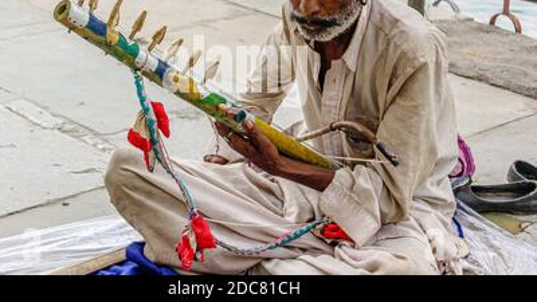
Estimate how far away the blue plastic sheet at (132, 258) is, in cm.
330.7
